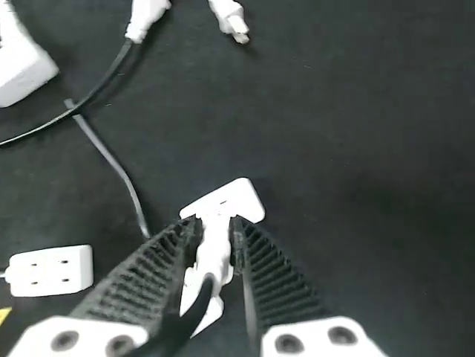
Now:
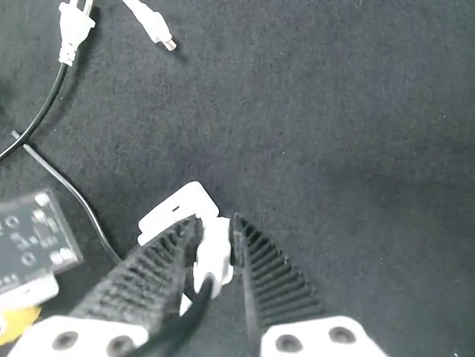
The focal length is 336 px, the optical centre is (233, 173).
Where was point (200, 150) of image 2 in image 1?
[254, 147]
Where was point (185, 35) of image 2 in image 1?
[257, 30]
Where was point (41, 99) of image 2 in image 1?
[100, 72]
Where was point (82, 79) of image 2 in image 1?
[144, 59]
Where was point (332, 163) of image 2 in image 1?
[389, 180]
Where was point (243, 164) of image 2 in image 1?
[296, 168]
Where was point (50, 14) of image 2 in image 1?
out of view
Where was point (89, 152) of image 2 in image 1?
[141, 133]
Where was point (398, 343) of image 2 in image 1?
out of view
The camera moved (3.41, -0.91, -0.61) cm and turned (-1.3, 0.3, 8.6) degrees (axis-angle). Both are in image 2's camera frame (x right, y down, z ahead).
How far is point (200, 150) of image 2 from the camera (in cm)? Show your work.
Match in image 1: (254, 147)
Lens distortion: small
Corrected for the turn = (254, 147) rotated by (1.3, -0.3, -8.6) degrees = (248, 137)
Shift in x = 248 - 200 = 48 px
Pixels from centre = 248 - 233 = 15 px
Depth = (focal length · move right - pixels from centre · move ahead) / shift = (336 · 3.41 - 15 · (-0.61)) / 48 = (1145.76 - (-9.15)) / 48 = 1154.91 / 48 = 24.1 cm
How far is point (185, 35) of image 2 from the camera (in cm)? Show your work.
Match in image 1: (257, 30)
Lens distortion: small
Corrected for the turn = (257, 30) rotated by (1.3, -0.3, -8.6) degrees = (233, 19)
Shift in x = 233 - 185 = 48 px
Pixels from centre = 233 - 233 = 0 px
Depth = (focal length · move right - pixels from centre · move ahead) / shift = (336 · 3.41 - 0 · (-0.61)) / 48 = (1145.76 - 0) / 48 = 1145.76 / 48 = 23.9 cm
